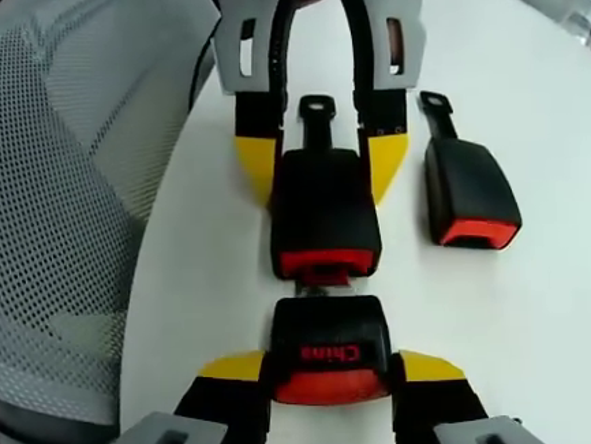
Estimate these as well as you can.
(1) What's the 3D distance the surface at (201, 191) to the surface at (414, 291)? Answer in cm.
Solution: 14.9
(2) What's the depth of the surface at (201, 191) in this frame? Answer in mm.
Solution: 190
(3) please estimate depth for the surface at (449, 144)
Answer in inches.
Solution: 6.6
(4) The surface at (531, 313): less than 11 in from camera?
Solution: yes
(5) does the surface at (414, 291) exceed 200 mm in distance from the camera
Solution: no
